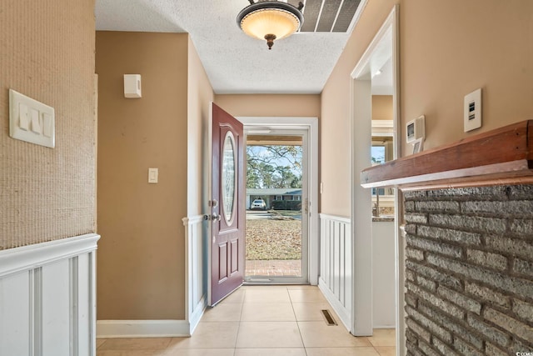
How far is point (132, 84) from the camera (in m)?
2.56
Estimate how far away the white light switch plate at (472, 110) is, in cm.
106.6
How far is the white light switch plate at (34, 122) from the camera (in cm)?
89.2
